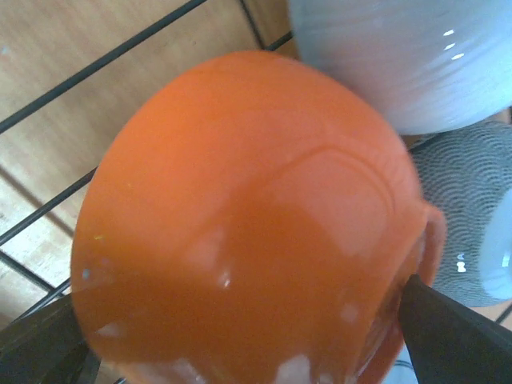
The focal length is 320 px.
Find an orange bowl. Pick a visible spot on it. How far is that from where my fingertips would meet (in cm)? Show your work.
Where the fingertips would meet: pixel (255, 301), depth ≈ 9.5 cm
Orange bowl: pixel (240, 208), depth ≈ 7.0 cm
Ahead = object depth − fingertip depth = 7.0 − 9.5 = -2.5 cm
Right of the fingertips ≈ -0.4 cm
Down from the fingertips ≈ -3.0 cm
Total distance = √(ahead² + right² + down²) = √((-2.5)² + (-0.4)² + (-3.0)²) = 3.9 cm
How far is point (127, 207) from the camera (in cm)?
6.9
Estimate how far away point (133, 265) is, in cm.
6.8
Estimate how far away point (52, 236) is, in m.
0.126
